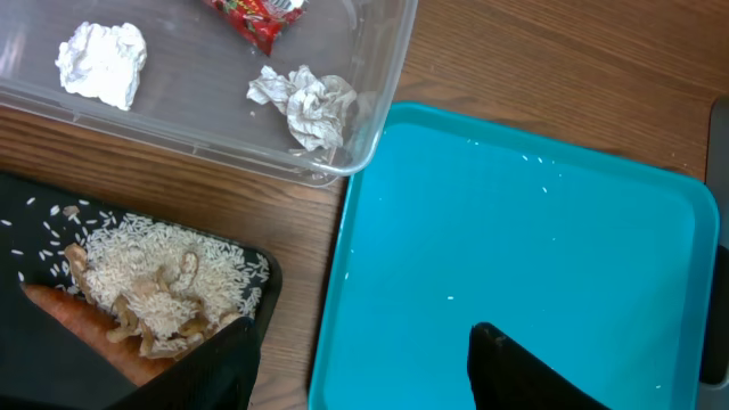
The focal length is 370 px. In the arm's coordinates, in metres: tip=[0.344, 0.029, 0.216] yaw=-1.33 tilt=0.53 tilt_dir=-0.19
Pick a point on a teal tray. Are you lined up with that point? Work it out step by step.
Teal tray: pixel (517, 231)
Where the gripper would land: (300, 251)
Error right in the image ≈ 0.207 m
Error up in the image ≈ 0.017 m
Image right, in the arm's axes = (cos(yaw), sin(yaw)) = (cos(-1.33), sin(-1.33)) = (0.238, -0.971)
Image up, in the arm's axes = (-sin(yaw), cos(yaw)) = (0.971, 0.238)
Move = error right * image right + error up * image up = 0.207 * (0.238, -0.971) + 0.017 * (0.971, 0.238) = (0.066, -0.197) m
New position = tip + move = (0.344, 0.029) + (0.066, -0.197) = (0.410, -0.168) m
Distance to move = sqrt(0.066^2 + (-0.197)^2) = 0.208 m
Lined up (within 0.02 m)? 0.208 >= 0.02, so no
